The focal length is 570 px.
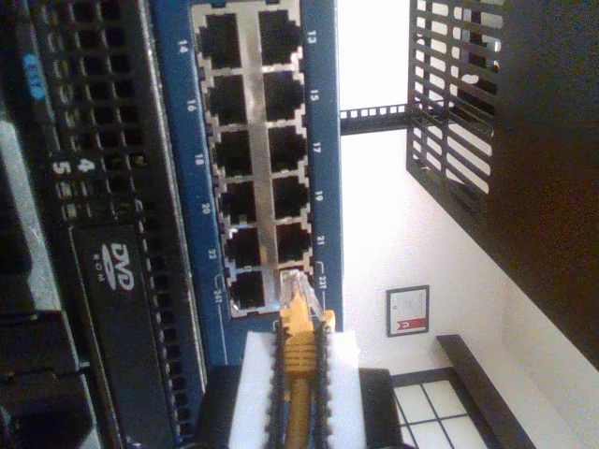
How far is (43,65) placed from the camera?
12.1 cm

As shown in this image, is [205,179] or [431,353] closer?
[205,179]

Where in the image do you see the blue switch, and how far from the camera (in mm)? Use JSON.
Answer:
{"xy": [323, 140], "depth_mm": 152}

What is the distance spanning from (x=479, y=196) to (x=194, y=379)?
12.89 inches

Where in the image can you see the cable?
[297, 360]

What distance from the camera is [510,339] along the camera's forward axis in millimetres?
4639

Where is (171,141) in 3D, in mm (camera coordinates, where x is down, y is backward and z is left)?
(-20, -144, 34)

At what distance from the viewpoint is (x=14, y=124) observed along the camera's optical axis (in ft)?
0.409

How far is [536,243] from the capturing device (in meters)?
0.359

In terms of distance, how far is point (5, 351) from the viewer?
150 millimetres

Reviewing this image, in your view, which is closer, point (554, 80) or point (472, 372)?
point (554, 80)

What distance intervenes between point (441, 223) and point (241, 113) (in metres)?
4.158

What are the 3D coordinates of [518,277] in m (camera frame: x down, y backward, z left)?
(0.037, -0.391, -0.144)

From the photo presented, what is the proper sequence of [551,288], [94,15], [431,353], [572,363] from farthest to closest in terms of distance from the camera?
[431,353] → [572,363] → [551,288] → [94,15]

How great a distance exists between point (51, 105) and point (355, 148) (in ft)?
12.012

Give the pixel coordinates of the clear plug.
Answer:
(291, 290)

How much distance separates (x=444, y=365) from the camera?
4.889 m

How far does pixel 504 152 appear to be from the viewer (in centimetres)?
38.9

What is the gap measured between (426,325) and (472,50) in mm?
4497

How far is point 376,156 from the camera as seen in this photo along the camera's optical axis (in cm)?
378.9
